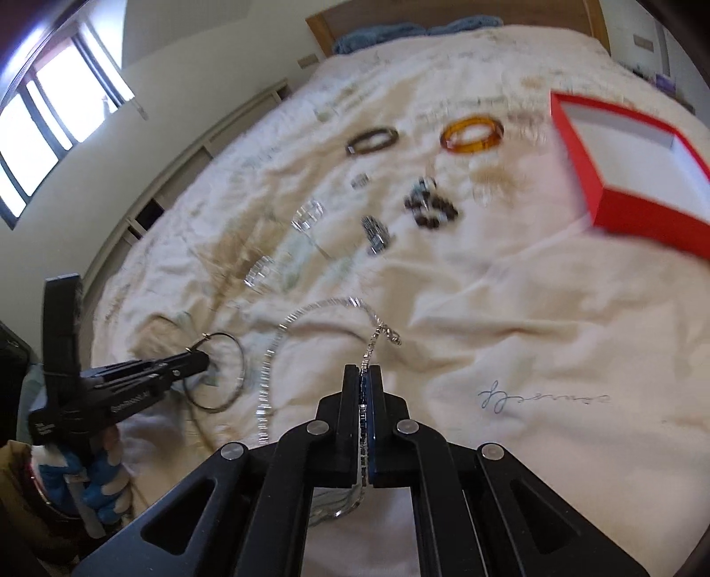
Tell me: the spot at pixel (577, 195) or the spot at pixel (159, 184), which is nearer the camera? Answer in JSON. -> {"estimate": "spot at pixel (577, 195)"}
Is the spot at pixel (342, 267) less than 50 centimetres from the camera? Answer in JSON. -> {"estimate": true}
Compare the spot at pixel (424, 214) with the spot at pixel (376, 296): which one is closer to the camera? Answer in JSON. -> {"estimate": "spot at pixel (376, 296)"}
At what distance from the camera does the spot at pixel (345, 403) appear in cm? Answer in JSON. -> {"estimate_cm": 9.4}
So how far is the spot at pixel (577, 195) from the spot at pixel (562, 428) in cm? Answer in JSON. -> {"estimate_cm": 19.0}
